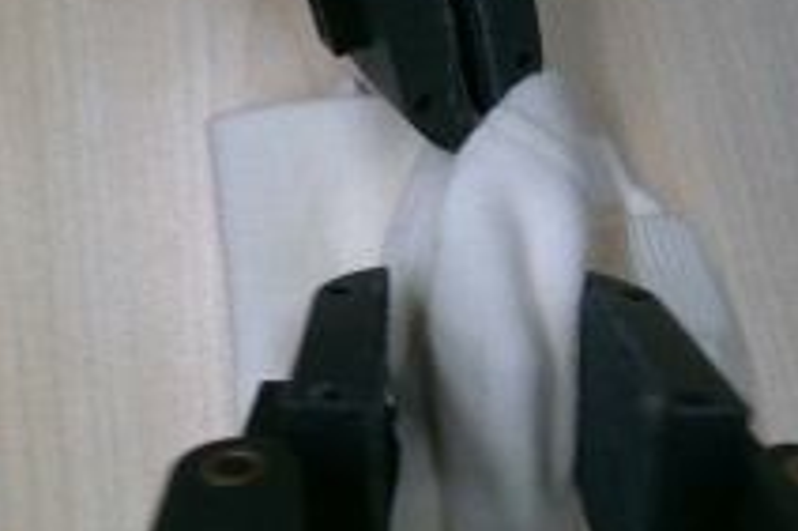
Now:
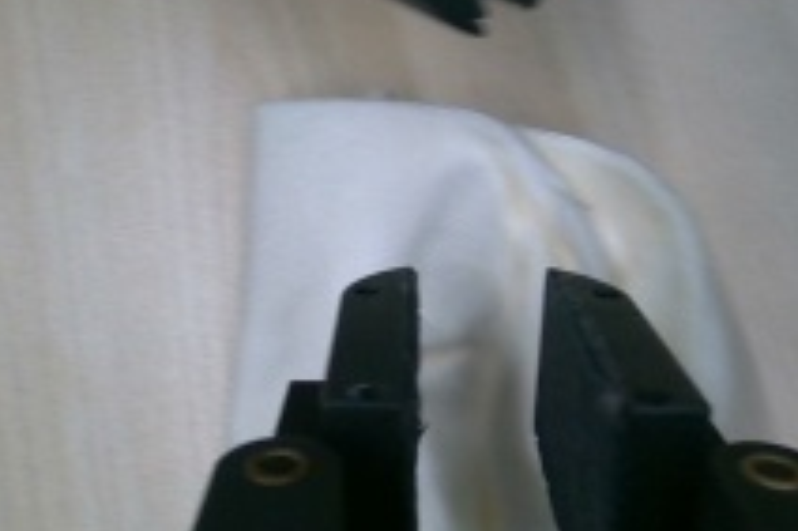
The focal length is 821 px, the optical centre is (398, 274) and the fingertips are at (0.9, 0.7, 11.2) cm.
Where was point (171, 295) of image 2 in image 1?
[189, 274]
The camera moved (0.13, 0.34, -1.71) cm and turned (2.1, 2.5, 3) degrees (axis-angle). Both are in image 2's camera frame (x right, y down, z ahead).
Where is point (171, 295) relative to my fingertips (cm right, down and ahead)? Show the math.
Same point in image 1: (189, 274)
Lens distortion: small
With the camera's turn undone = (189, 274) rotated by (-2.1, -2.5, -3) degrees = (151, 316)
Parallax in y = 316 - 295 = 21 px
Pixels from centre = 316 - 274 = 42 px
Depth = (focal length · move down - pixels from centre · move ahead) / parallax = (821 · 0.34 - 42 · (-1.71)) / 21 = (279.14 - (-71.82)) / 21 = 350.96 / 21 = 16.7 cm
Right of the camera = (x - centre x) · depth / focal length = (171 - 398) · 16.7 / 821 = -4.6 cm
Down from the camera = (y - centre y) · depth / focal length = (295 - 274) · 16.7 / 821 = 0.4 cm
Offset = (right, down, depth) - fingertips = (-4.6, 0.4, 16.7) - (0.9, 0.7, 11.2) = (-5.5, -0.3, 5.5) cm
If I closed now, would that point be between the fingertips? no
